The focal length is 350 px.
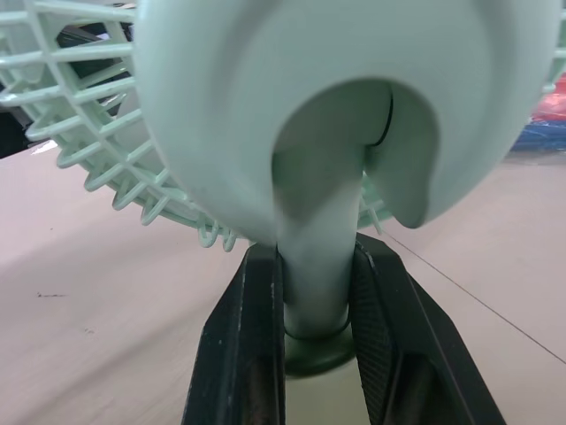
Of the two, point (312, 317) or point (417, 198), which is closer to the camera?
point (417, 198)

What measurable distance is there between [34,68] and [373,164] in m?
0.067

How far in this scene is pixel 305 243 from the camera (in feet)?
0.234

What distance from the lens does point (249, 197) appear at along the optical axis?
2.21 inches

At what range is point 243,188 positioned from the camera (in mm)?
55

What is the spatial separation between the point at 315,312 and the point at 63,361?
21.8 cm

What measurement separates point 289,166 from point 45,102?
51 millimetres

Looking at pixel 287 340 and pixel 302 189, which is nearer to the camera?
pixel 302 189

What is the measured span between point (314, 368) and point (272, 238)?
3.9 cm

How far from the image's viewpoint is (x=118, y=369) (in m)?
0.211

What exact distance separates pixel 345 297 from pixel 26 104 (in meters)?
0.079

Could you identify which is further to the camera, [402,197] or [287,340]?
[287,340]

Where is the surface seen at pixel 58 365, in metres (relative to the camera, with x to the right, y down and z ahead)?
(-0.143, 0.097, 0.220)

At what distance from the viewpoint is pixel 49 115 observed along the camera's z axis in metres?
0.070

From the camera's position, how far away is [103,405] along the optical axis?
0.195 m

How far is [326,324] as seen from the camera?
0.084m

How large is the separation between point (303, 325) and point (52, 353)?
0.732 feet

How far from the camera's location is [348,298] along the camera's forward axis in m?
0.082

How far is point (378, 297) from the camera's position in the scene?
6.3cm

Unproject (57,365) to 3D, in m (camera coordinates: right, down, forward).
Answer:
(-0.145, 0.097, 0.220)

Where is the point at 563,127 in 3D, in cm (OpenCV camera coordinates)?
(23.1, -7.1, 28.0)
